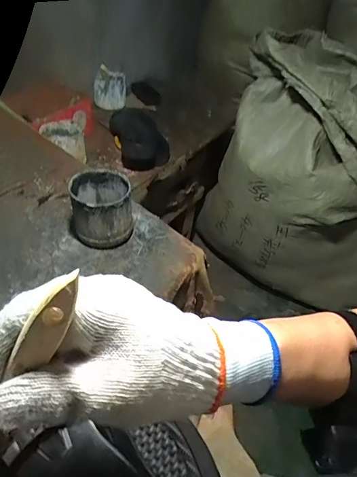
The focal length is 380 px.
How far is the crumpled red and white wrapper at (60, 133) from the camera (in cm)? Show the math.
Endpoints: (84, 98), (84, 164)
True span ≈ 14.1 cm
Span in the image = 164 − 98 = 66 px
Depth = focal length × true span ÷ span in the image = 380 × 14.1 ÷ 66 = 81.2 cm
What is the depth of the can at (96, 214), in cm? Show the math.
Endpoints: (100, 169), (100, 249)
True span ≈ 12.2 cm
Span in the image = 249 − 169 = 80 px
Depth = focal length × true span ÷ span in the image = 380 × 12.2 ÷ 80 = 58.0 cm
